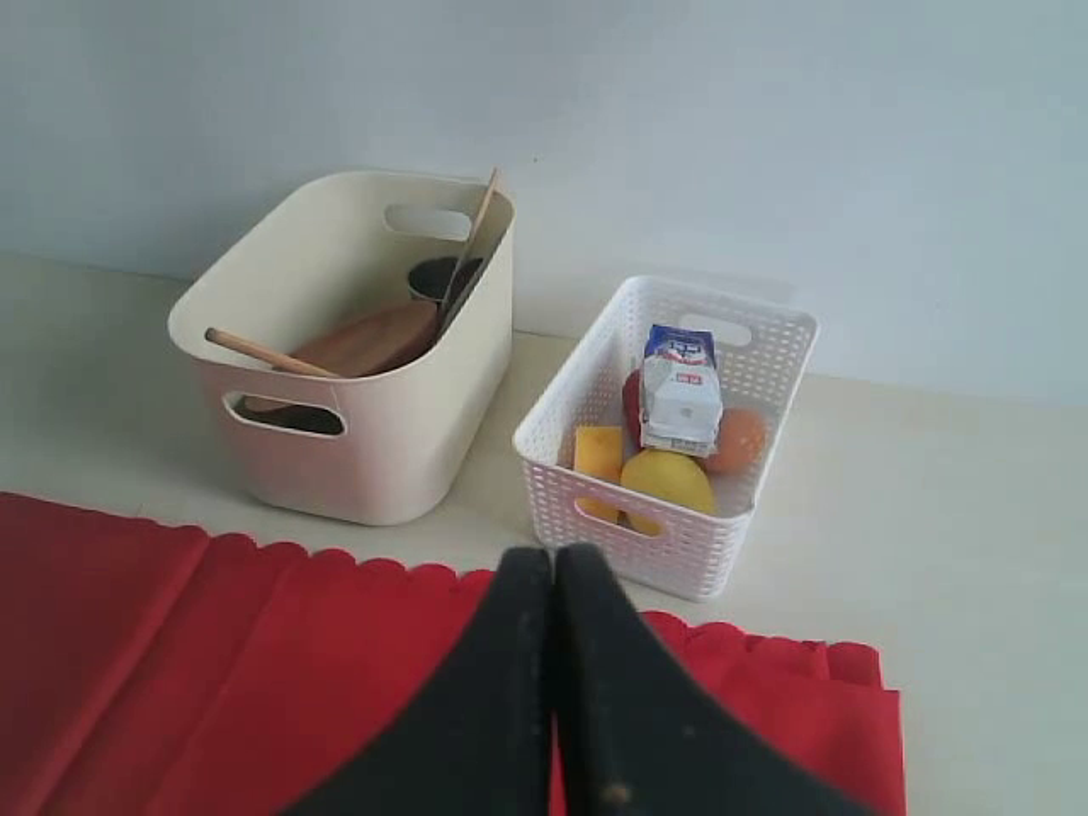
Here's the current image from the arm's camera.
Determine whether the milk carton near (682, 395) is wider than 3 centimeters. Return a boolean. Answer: True
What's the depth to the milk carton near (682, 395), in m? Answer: Depth: 0.530 meters.
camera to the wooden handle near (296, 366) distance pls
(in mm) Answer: I'd say 466 millimeters.
